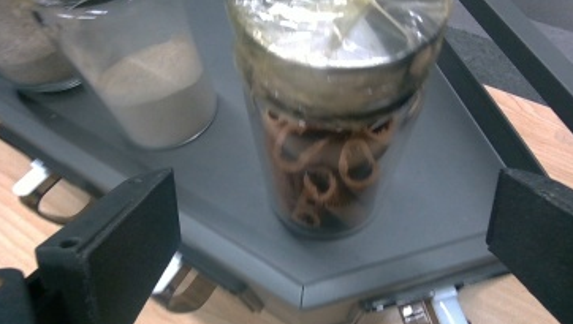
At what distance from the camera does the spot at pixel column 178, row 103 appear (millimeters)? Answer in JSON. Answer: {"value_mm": 173}
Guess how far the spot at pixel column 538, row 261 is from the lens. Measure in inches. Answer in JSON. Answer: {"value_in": 2.9}
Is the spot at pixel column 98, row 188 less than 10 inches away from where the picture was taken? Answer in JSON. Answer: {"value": true}
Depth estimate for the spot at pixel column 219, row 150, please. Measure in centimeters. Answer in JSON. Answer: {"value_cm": 18.6}
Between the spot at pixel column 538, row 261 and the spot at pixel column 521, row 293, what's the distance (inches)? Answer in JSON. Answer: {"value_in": 8.3}
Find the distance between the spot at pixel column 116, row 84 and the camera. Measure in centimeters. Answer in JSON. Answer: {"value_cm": 15.7}
